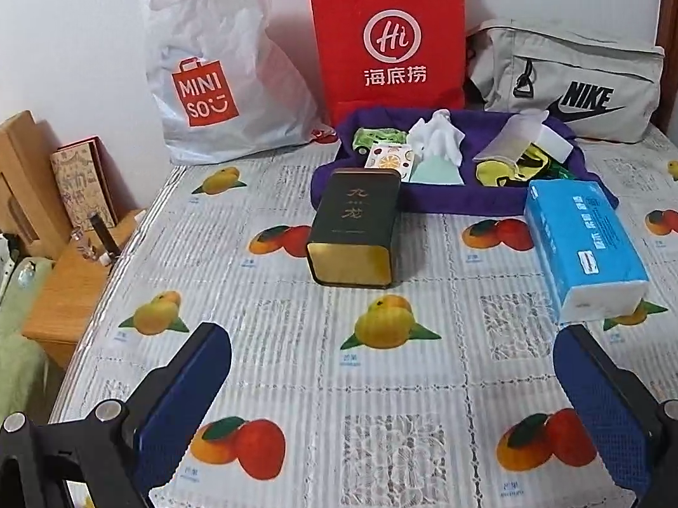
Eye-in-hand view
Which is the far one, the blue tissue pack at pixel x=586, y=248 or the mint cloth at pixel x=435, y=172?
the mint cloth
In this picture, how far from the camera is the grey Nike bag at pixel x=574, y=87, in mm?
approx. 546mm
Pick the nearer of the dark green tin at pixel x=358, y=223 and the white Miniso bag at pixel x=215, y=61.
the dark green tin
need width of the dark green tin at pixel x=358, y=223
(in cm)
approx. 7.8cm
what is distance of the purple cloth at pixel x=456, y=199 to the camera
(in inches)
approx. 17.8in
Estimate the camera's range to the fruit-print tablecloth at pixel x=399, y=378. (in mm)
approx. 306mm
